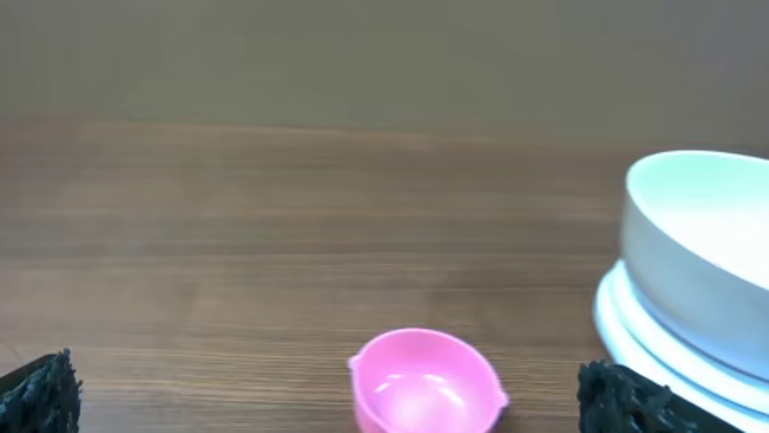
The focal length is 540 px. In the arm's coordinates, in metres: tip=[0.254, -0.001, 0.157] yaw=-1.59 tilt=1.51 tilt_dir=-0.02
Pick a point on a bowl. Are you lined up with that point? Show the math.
Bowl: pixel (748, 241)
Where the gripper would land if lowered vertically: below the image
Gap right in the image ≈ 0.272 m
Gap up in the image ≈ 0.225 m
Image right, in the arm's axes = (cos(yaw), sin(yaw)) = (cos(-1.59), sin(-1.59)) = (-0.019, -1.000)
Image up, in the arm's axes = (-sin(yaw), cos(yaw)) = (1.000, -0.019)
Move = gap right × image right + gap up × image up = 0.272 × (-0.019, -1.000) + 0.225 × (1.000, -0.019) = (0.220, -0.276) m
New position = tip + move = (0.254, -0.001) + (0.220, -0.276) = (0.474, -0.277) m
Distance to move = √(0.220² + (-0.276)²) = 0.353 m
Lined up (within 0.02 m)? 0.353 ≥ 0.02, so no
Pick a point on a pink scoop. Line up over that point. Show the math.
Pink scoop: pixel (432, 400)
Where the gripper would land if lowered vertically: below the image
Gap right in the image ≈ 0.056 m
Gap up in the image ≈ 0.133 m
Image right, in the arm's axes = (cos(yaw), sin(yaw)) = (cos(-1.59), sin(-1.59)) = (-0.019, -1.000)
Image up, in the arm's axes = (-sin(yaw), cos(yaw)) = (1.000, -0.019)
Move = gap right × image right + gap up × image up = 0.056 × (-0.019, -1.000) + 0.133 × (1.000, -0.019) = (0.132, -0.059) m
New position = tip + move = (0.254, -0.001) + (0.132, -0.059) = (0.386, -0.060) m
Distance to move = √(0.132² + (-0.059)²) = 0.145 m
Lined up before the move (within 0.02 m)? 0.145 ≥ 0.02, so no
